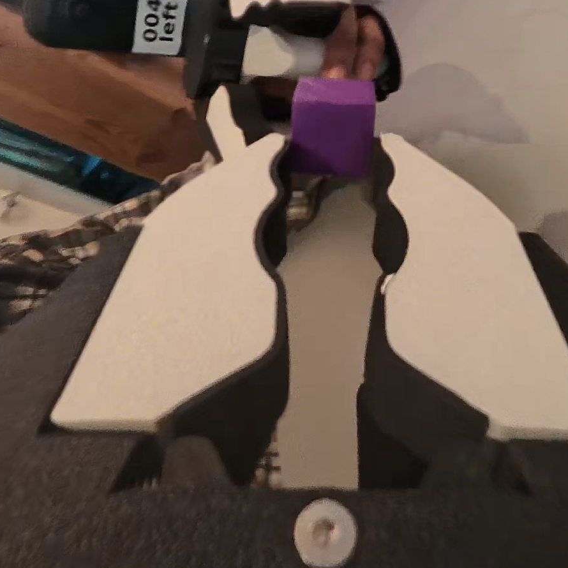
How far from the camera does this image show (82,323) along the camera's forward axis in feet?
0.264

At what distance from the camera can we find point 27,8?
9.32 inches

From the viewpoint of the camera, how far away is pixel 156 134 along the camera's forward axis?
86.4 cm

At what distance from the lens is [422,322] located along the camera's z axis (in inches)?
3.05

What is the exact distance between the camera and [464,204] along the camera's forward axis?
0.097m

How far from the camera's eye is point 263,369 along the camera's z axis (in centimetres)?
7.4

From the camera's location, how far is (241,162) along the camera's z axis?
0.111 metres

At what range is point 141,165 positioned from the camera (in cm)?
91.5

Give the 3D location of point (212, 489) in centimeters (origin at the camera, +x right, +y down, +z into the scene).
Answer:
(-0.7, 2.0, 6.0)
